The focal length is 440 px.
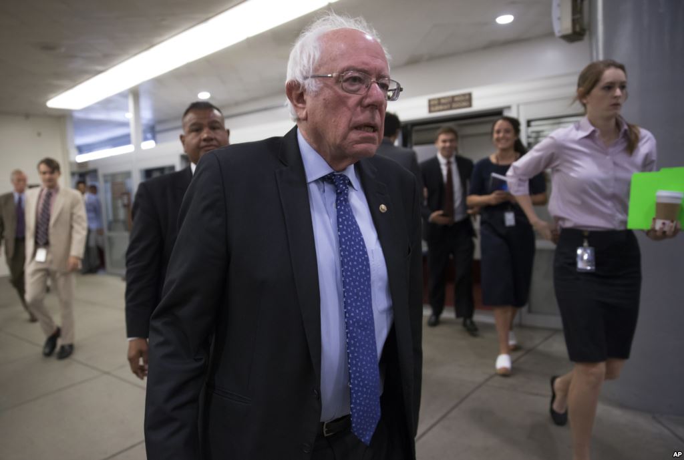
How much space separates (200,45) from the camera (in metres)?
5.98

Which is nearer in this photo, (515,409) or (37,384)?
(515,409)

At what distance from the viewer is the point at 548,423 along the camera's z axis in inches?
114

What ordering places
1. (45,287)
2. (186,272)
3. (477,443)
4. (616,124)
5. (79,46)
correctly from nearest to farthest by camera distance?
(186,272) < (616,124) < (477,443) < (45,287) < (79,46)

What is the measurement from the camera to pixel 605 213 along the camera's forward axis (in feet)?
7.38

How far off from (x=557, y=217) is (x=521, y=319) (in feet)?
9.98

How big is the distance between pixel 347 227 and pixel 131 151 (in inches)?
365

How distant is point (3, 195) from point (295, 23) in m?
4.38

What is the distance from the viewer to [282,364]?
3.64 feet

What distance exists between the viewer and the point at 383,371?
1406 millimetres

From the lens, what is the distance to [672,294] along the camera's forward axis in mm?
2855

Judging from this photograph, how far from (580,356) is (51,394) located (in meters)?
4.09

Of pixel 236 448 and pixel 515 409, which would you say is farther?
pixel 515 409

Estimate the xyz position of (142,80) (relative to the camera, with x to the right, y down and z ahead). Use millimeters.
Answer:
(-3495, -2623, 7695)

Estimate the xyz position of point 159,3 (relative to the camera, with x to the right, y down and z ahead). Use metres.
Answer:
(-1.94, -2.41, 4.68)

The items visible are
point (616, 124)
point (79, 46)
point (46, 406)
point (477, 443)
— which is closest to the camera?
point (616, 124)

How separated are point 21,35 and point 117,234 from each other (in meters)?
5.22

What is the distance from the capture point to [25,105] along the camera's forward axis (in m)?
9.71

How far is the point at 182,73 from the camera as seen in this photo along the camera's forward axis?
7.26 m

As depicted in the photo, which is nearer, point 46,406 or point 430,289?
point 46,406

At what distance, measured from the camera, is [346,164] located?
4.30ft

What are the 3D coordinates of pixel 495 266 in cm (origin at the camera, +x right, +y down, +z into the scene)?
(137, 32, 392)

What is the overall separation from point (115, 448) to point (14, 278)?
3977mm
